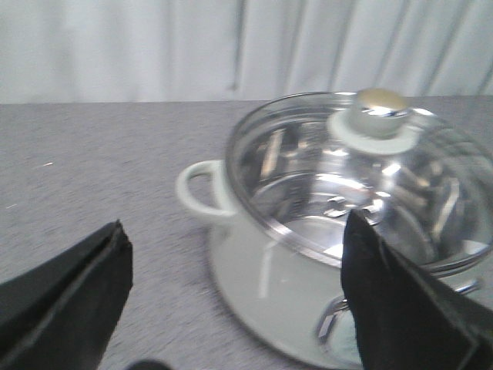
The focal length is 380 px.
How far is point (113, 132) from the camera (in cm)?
58.7
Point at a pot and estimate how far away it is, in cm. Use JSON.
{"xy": [360, 142], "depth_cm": 29.3}
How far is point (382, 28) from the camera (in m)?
0.681
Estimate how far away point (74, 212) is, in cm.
44.2
